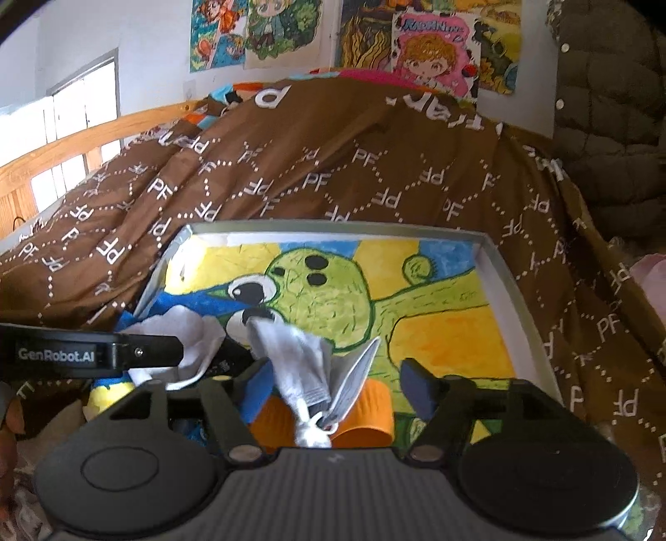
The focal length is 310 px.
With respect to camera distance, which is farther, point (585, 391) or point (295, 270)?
point (295, 270)

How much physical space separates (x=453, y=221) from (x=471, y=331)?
0.148 meters

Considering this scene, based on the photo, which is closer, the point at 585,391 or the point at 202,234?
the point at 585,391

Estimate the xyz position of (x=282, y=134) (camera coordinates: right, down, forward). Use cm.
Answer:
(-8.3, -23.1, 41.6)

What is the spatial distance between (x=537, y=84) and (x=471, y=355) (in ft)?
2.795

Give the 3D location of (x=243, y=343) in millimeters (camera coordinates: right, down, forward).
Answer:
(-81, 47, 255)

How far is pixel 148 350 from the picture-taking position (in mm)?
120

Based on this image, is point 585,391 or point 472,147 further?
point 472,147

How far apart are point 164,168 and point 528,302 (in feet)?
1.580

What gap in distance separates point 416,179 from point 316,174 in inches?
5.11

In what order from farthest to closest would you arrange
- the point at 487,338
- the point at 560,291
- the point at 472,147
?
the point at 472,147, the point at 560,291, the point at 487,338

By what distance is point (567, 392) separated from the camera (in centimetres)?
19.7

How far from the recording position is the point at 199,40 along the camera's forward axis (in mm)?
748

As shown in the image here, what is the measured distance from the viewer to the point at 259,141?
416mm

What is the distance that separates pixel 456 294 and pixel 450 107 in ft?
1.151

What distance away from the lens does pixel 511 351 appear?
24.8 centimetres

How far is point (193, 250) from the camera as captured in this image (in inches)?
12.47

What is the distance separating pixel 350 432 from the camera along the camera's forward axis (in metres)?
0.169

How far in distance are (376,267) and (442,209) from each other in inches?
4.78

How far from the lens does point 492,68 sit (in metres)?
0.609

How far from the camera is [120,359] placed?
101mm

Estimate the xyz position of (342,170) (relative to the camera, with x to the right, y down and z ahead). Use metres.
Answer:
(0.007, -0.155, 0.385)

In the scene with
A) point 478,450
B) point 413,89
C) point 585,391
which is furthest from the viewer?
point 413,89
